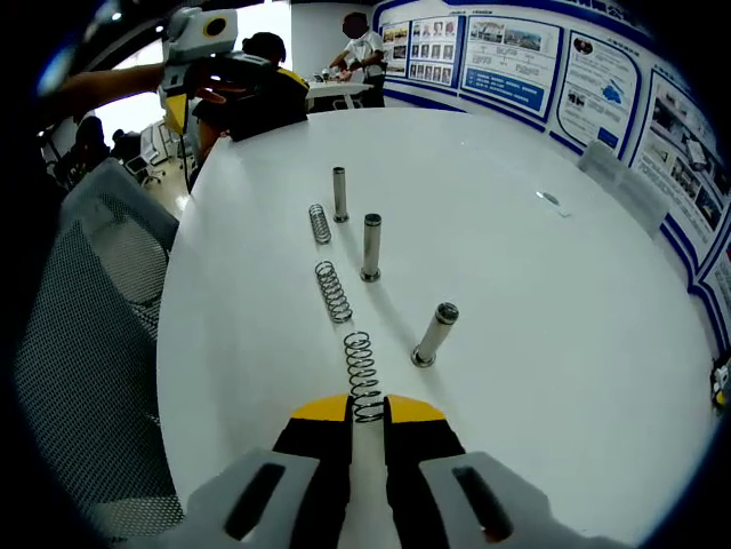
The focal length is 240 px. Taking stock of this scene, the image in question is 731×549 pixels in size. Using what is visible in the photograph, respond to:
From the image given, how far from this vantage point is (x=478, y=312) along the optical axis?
182mm

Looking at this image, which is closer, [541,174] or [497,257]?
[497,257]

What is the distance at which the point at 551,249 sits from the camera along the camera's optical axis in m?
0.242

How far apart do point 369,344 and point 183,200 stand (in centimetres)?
271.2

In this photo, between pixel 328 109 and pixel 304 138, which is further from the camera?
pixel 328 109

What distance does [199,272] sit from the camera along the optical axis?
201mm

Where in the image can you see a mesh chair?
[93, 344]

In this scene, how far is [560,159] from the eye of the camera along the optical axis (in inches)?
23.79

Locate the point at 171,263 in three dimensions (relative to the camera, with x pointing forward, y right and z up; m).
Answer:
(0.209, -0.229, 0.023)

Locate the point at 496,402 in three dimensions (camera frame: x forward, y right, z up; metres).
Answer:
(0.136, 0.088, -0.082)

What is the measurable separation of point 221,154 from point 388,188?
0.442 m

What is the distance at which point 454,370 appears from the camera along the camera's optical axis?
6.01 inches

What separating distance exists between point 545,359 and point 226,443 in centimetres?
24.6

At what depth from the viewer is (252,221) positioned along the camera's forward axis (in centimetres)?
25.2

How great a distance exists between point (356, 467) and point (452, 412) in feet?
0.229

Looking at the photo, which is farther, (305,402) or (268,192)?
(268,192)

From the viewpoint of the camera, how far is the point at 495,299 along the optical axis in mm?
191

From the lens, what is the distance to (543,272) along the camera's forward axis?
0.215 metres
